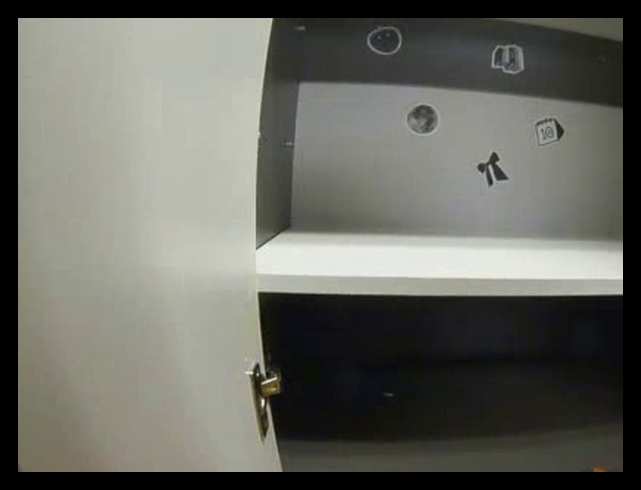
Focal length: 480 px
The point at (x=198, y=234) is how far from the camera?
approximately 23.5 centimeters
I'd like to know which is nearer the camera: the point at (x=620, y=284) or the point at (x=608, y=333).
the point at (x=620, y=284)
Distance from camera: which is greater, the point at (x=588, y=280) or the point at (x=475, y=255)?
the point at (x=475, y=255)
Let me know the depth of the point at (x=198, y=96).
approximately 21.6 centimeters
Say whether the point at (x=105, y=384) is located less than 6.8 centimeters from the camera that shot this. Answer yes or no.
no
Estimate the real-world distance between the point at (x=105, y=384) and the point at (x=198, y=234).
approximately 10.8 centimeters
